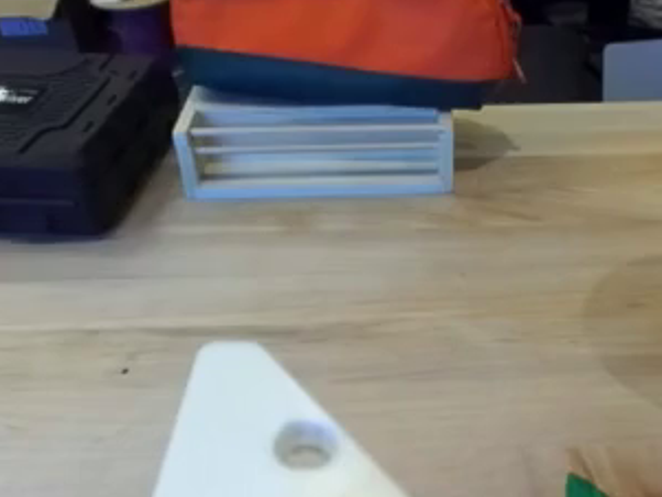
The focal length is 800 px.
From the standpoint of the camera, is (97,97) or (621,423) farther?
(97,97)

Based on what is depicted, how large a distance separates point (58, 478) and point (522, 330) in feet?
0.79

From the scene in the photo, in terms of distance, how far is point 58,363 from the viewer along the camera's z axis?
1.433 feet

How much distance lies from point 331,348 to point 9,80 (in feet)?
1.10

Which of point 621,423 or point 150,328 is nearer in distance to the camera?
point 621,423

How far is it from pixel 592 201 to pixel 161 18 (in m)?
2.52

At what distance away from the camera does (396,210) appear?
0.54m

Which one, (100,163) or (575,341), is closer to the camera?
(575,341)

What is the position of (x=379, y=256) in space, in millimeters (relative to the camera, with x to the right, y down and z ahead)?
(31, 5, 494)

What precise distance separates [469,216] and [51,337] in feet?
0.86

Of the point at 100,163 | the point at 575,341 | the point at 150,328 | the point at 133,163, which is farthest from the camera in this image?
the point at 133,163

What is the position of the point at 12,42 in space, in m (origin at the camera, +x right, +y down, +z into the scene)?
(-1.076, -0.700, 2.855)

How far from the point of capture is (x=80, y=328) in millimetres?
459

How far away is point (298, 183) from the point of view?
552 millimetres

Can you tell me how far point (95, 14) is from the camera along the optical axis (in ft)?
9.52

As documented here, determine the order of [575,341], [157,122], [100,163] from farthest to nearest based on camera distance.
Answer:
[157,122] > [100,163] > [575,341]

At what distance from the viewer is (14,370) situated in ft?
1.43

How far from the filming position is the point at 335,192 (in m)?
0.55

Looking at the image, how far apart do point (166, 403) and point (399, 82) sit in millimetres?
255

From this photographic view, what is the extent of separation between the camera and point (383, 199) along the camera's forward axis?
54.6 cm

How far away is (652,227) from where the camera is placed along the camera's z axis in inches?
19.55

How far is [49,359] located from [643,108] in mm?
478

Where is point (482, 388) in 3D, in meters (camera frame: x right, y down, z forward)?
(0.077, 0.070, 0.396)
